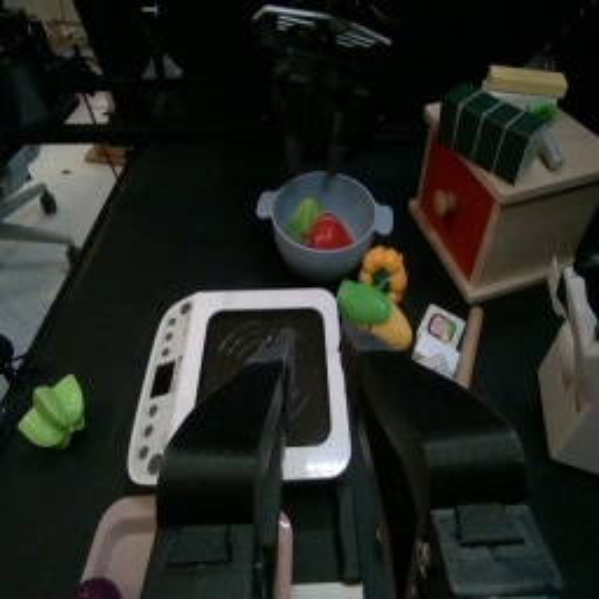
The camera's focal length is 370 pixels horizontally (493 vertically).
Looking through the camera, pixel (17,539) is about 0.289m away.
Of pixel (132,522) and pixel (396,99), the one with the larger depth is pixel (396,99).
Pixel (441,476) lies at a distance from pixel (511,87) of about 0.458m.
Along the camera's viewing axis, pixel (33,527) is 0.294m out.
